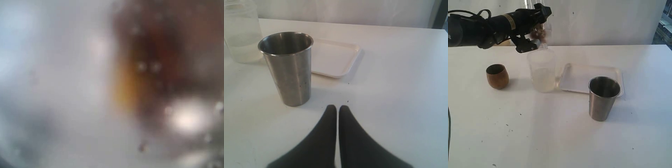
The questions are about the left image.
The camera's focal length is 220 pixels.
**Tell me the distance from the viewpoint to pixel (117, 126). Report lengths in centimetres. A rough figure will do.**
About 7 cm from the camera.

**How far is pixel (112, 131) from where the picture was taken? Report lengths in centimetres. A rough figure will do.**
Its depth is about 7 cm.

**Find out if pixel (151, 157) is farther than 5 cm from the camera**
Yes

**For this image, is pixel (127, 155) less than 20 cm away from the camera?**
Yes

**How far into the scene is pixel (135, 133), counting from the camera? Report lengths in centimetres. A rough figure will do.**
Around 7 cm.

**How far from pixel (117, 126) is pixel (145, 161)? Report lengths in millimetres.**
Straight line: 15 mm.

